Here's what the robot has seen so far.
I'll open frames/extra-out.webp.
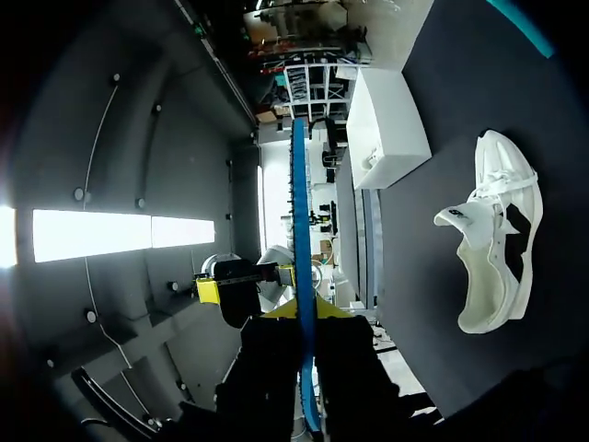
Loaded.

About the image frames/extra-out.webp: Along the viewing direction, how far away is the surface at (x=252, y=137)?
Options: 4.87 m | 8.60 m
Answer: 4.87 m
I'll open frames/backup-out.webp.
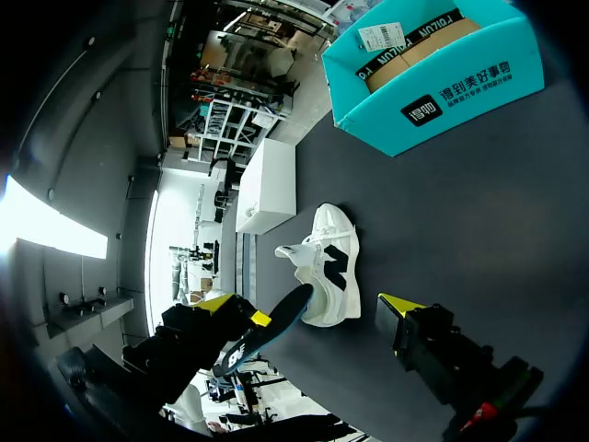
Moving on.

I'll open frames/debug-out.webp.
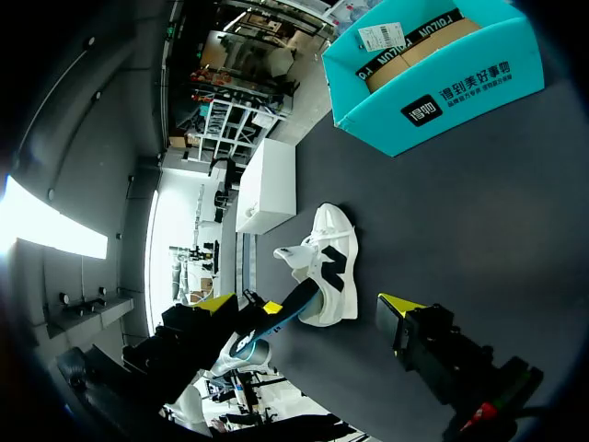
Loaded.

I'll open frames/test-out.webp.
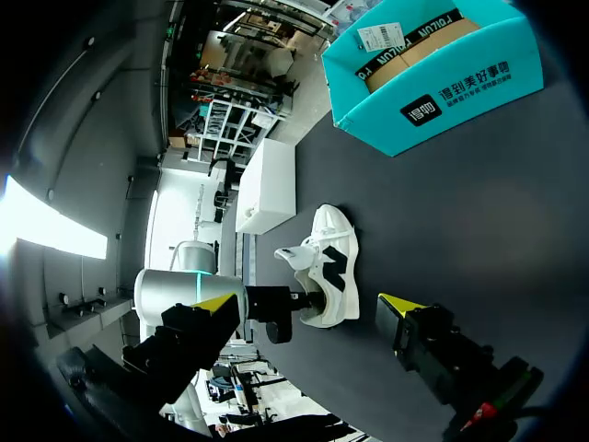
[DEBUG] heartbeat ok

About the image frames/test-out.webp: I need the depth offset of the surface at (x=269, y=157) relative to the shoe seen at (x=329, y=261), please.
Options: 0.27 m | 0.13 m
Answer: 0.27 m
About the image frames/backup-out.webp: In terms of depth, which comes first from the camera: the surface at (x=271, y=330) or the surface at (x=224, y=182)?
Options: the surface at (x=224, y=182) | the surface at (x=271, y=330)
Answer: the surface at (x=271, y=330)
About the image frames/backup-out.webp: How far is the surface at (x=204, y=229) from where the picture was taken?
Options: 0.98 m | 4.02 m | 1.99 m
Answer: 4.02 m
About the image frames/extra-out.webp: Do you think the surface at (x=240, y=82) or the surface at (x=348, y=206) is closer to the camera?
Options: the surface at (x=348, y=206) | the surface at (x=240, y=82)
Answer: the surface at (x=348, y=206)
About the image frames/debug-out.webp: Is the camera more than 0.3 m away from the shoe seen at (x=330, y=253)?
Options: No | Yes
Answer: Yes
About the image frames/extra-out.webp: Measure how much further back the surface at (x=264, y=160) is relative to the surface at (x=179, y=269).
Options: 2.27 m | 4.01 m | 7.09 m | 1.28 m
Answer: 2.27 m
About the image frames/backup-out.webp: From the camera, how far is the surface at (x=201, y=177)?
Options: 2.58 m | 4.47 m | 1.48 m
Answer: 4.47 m
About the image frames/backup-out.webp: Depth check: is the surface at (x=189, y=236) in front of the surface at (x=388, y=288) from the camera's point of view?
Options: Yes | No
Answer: No
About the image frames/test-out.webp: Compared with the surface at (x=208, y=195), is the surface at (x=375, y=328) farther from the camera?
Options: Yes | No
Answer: No
